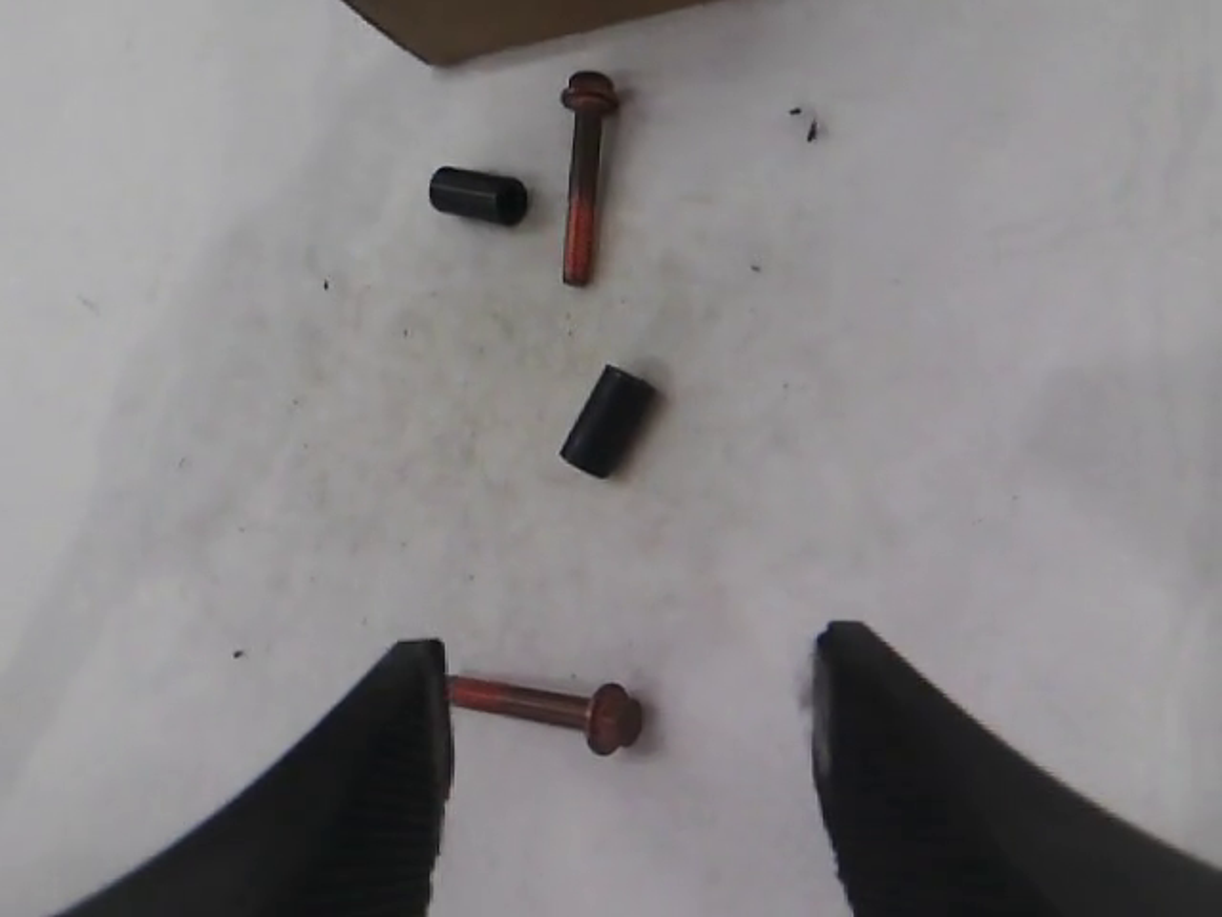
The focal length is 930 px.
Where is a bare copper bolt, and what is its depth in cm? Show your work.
Location: (587, 96)
Opposite edges: (589, 71), (589, 281)
Span in the image = 281 - 71 = 210 px
Physical span ~ 7.0 cm
Distance from the camera = focal length * physical span / span in the image = 930 * 7.0 / 210 = 31.0 cm
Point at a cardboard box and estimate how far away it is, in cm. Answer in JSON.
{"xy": [443, 33], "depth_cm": 34.1}
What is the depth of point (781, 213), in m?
0.287
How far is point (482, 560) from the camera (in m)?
0.318
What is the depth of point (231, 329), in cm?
40.1
